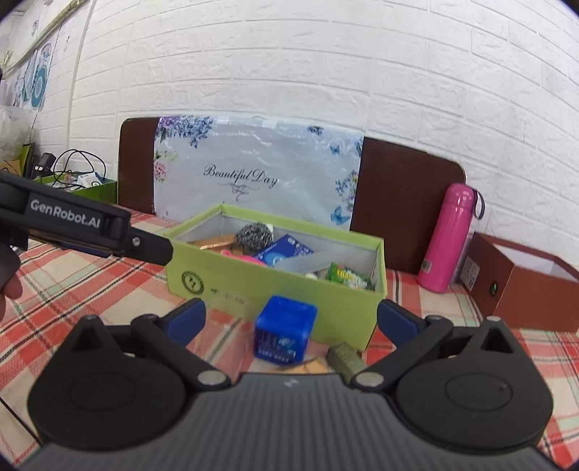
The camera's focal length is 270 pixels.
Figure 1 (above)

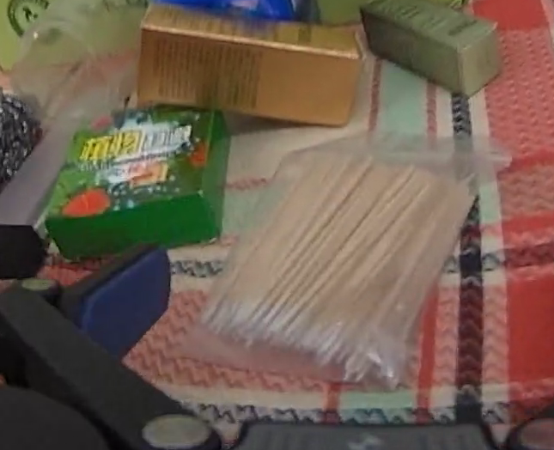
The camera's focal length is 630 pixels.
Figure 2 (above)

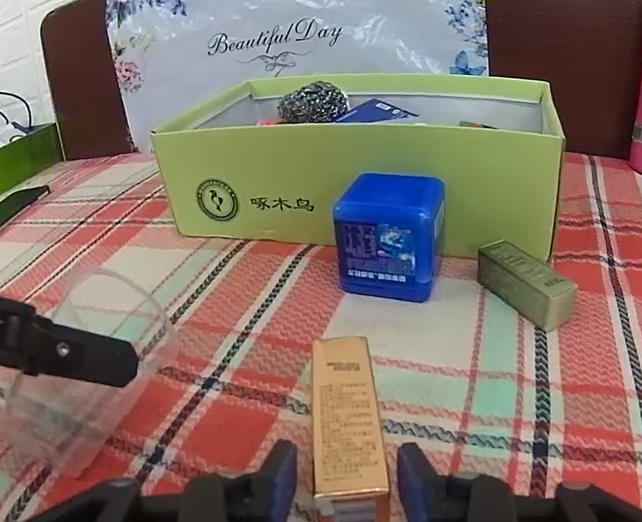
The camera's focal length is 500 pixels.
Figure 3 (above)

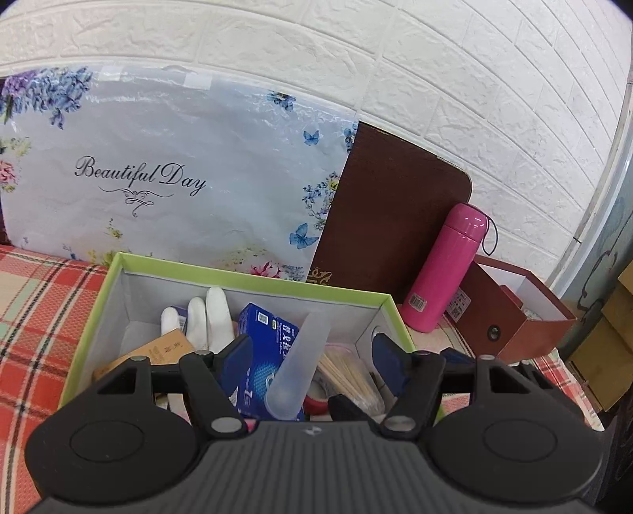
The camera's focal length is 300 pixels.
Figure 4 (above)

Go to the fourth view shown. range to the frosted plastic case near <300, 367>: 9 inches
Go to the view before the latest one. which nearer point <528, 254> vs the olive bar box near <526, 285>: The olive bar box near <526, 285>
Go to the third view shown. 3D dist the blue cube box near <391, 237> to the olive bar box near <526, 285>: 3 inches
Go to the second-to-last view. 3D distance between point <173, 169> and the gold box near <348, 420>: 11 inches
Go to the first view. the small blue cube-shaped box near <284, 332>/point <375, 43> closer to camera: The small blue cube-shaped box near <284, 332>
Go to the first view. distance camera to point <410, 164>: 18 inches
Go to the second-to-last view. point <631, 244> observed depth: 12 inches
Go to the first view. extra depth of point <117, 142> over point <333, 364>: 15 inches
